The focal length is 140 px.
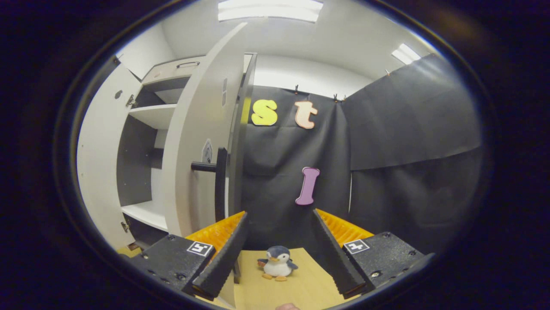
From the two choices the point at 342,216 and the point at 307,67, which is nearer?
the point at 342,216

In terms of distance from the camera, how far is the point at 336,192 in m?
0.939

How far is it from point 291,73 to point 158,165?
54.65 inches

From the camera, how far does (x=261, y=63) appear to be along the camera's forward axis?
1127 mm

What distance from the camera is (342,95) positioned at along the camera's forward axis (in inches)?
43.95

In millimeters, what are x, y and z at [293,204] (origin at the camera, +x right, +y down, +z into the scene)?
(127, 361, 903)

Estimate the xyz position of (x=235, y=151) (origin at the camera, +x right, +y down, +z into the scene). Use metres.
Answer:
(-0.106, -0.021, 0.356)

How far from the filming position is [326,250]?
0.083 m

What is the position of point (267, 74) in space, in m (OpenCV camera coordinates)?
(-0.071, -0.909, 1.087)

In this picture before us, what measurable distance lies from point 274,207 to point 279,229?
202mm

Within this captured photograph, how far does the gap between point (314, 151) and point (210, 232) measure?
957 millimetres

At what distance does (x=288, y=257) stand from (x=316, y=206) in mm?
526

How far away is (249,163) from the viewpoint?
914mm

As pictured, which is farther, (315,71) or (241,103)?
(315,71)

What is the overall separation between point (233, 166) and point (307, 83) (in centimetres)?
121.3

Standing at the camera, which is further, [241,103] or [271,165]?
[271,165]

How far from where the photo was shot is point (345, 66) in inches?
49.32

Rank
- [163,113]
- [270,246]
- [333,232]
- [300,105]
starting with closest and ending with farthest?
[333,232]
[163,113]
[270,246]
[300,105]

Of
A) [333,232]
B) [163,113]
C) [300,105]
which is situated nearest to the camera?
[333,232]

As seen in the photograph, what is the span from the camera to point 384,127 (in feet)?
2.035

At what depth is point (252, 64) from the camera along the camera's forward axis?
0.403m

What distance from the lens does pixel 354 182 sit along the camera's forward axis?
909mm

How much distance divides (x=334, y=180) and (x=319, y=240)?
0.943 meters
